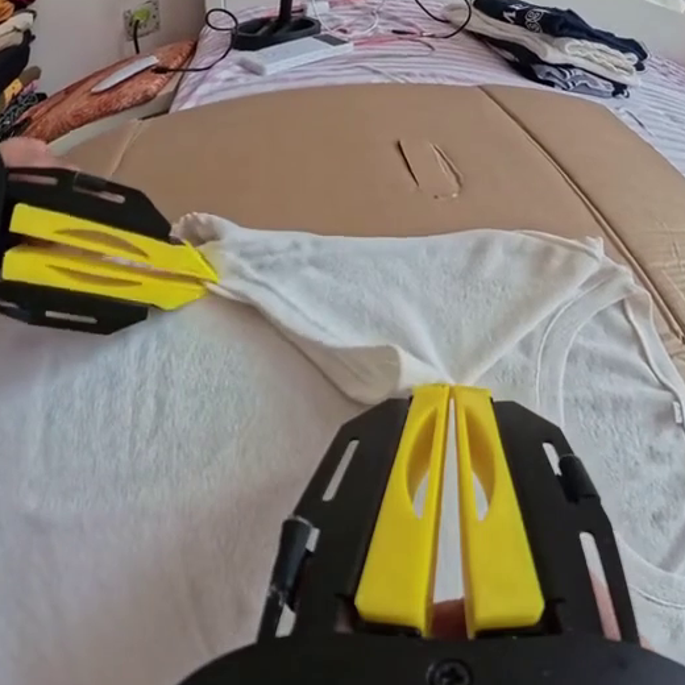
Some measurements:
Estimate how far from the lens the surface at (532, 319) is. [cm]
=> 27.4 cm
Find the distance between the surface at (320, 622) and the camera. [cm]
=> 5.4 cm
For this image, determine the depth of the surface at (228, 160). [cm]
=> 43.9 cm
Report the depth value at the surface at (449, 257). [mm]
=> 313 mm
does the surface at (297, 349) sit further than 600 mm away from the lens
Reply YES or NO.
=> NO
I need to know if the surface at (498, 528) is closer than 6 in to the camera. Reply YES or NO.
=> YES
